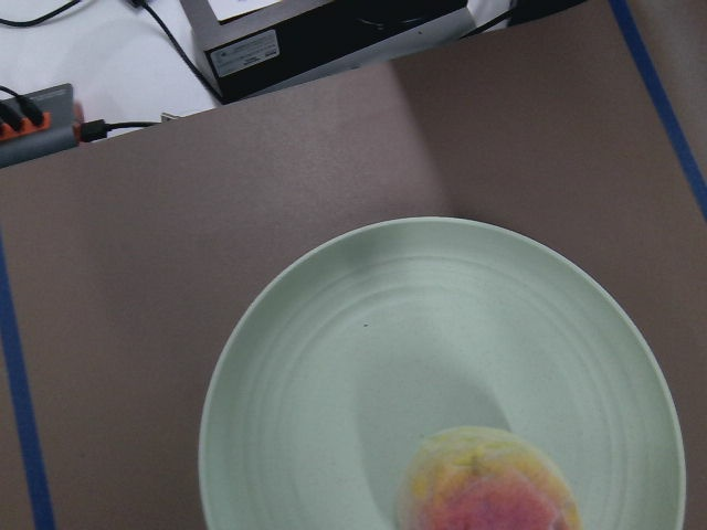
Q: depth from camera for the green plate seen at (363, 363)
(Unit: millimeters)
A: Approximately 273 mm.
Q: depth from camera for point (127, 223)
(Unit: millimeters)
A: Approximately 294 mm.
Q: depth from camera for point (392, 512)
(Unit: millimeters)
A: Approximately 256 mm.
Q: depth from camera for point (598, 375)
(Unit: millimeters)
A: Approximately 263 mm.
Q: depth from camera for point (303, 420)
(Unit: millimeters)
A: Approximately 265 mm.
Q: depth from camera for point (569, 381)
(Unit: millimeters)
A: Approximately 268 mm.
